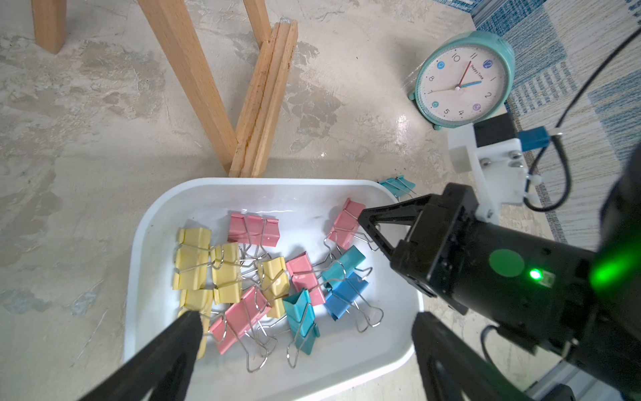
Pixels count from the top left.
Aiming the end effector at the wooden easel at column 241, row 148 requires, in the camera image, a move up.
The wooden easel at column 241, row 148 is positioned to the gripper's left.
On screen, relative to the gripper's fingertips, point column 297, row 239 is higher.
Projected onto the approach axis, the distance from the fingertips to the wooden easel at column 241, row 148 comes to 14.4 centimetres.
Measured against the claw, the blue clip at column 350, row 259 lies right.
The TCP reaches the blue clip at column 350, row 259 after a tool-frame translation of 4.6 centimetres right, 9.1 centimetres down and 13.6 centimetres forward.
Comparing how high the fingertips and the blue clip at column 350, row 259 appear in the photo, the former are lower.
